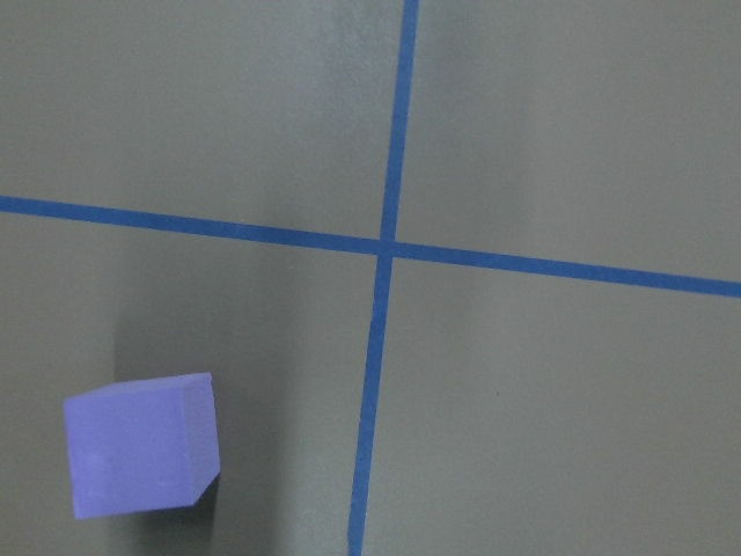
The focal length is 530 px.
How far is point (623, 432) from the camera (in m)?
0.346
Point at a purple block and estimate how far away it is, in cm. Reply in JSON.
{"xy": [142, 443], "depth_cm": 27.2}
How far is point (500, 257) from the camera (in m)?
0.348
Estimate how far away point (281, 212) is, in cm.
34.2
